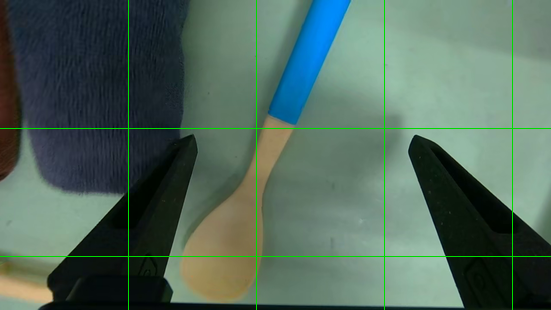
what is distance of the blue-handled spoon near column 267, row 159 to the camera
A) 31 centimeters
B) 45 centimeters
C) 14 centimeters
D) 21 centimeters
C) 14 centimeters

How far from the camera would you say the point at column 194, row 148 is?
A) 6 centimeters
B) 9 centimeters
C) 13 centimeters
C) 13 centimeters

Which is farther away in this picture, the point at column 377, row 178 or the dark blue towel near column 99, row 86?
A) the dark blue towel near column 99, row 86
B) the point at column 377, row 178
B) the point at column 377, row 178

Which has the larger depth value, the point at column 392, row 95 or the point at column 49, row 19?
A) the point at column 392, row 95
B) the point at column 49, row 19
A) the point at column 392, row 95

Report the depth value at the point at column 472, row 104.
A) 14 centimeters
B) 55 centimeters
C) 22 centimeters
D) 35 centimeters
A) 14 centimeters

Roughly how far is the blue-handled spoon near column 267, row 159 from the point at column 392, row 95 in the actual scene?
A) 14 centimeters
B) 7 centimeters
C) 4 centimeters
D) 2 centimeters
B) 7 centimeters

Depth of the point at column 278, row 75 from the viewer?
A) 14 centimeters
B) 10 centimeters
A) 14 centimeters

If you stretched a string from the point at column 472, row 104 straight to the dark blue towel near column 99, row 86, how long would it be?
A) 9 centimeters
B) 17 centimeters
B) 17 centimeters

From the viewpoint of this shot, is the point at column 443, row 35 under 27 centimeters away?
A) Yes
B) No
A) Yes

